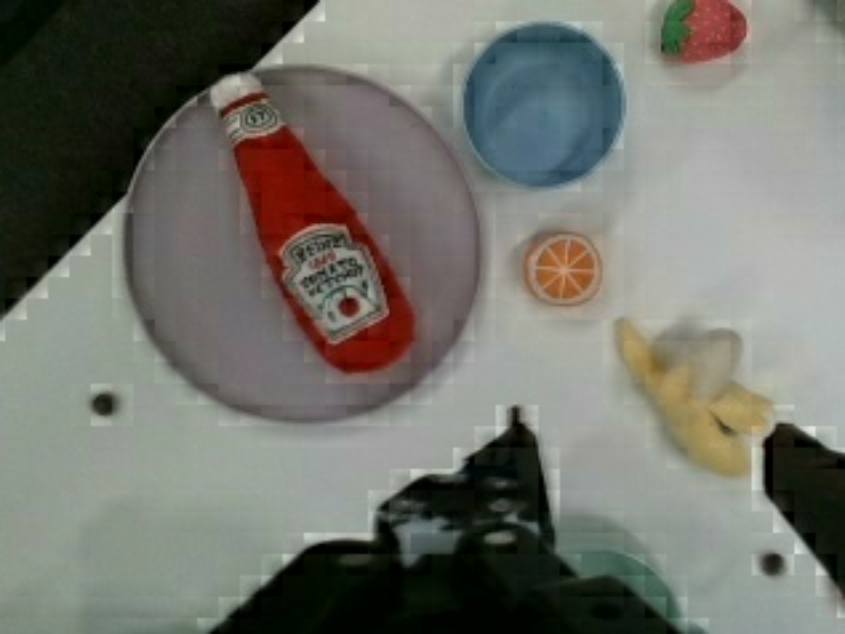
Of the two upright gridlines in a rule-of-thirds overlay, which one, left or right, is more distant from the pale yellow peeled toy banana?
=> left
If y counts upward from the bottom of the image, does max(y of the small red strawberry at (x=702, y=41), y of the pale yellow peeled toy banana) equal the y of the small red strawberry at (x=702, y=41)?
=> yes
If you spun the picture half a turn, which of the pale yellow peeled toy banana or the small red strawberry at (x=702, y=41) would sit lower in the frame?
=> the small red strawberry
